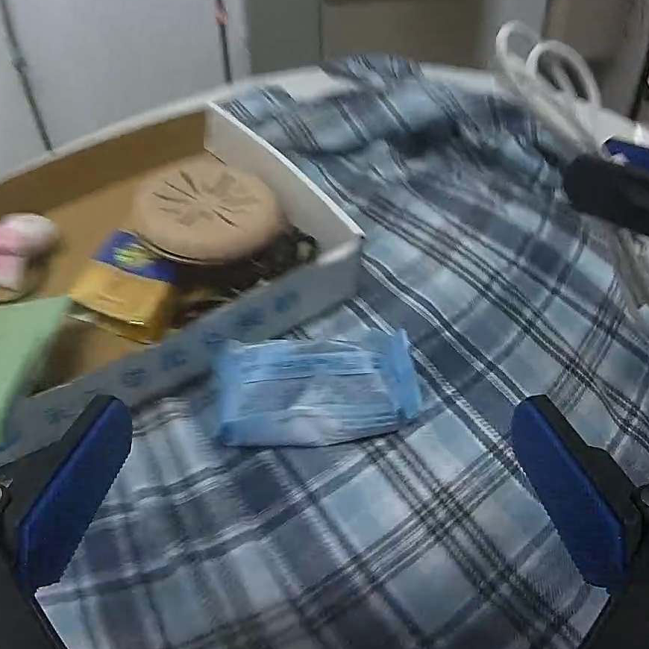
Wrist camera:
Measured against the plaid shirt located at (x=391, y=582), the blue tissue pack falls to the left in the image.
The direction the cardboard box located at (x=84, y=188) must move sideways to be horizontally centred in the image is right.
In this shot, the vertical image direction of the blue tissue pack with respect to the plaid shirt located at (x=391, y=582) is up.
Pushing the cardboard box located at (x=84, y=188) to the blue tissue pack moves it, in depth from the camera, closer
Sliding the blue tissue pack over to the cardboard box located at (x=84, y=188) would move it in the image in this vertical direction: up.
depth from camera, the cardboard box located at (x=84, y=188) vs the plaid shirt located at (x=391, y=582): farther
